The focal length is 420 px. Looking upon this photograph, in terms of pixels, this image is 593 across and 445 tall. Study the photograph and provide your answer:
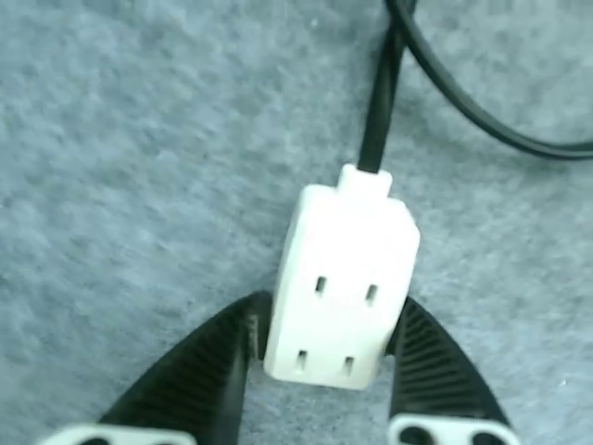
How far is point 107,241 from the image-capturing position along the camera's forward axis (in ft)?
0.354

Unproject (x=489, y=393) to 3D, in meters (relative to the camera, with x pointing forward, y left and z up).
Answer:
(0.082, -0.036, -0.033)

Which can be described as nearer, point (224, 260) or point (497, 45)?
point (497, 45)

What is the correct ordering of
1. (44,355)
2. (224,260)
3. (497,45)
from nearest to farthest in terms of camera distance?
(497,45)
(224,260)
(44,355)

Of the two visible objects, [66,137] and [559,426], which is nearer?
[66,137]

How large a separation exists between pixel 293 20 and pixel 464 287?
0.251 feet

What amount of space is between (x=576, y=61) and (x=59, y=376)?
16.3cm

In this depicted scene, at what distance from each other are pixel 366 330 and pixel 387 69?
0.191 feet

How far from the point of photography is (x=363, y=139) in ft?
0.295

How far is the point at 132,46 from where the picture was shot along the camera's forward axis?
8.4 centimetres

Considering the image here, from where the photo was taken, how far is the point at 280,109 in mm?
89

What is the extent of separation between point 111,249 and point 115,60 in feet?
0.157

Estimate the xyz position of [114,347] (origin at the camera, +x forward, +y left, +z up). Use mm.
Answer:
(126, 58, -37)

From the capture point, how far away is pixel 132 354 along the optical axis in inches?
4.99

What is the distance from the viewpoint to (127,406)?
0.079m

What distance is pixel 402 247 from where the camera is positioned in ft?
0.295

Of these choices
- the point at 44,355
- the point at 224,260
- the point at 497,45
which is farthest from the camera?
the point at 44,355

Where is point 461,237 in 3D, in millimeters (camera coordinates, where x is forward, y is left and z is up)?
(102, -38, -4)

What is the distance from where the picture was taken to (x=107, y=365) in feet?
0.425

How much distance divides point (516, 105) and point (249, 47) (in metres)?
0.055

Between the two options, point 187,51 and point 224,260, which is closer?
point 187,51

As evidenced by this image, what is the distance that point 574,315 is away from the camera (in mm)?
112

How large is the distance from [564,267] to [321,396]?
7.9cm
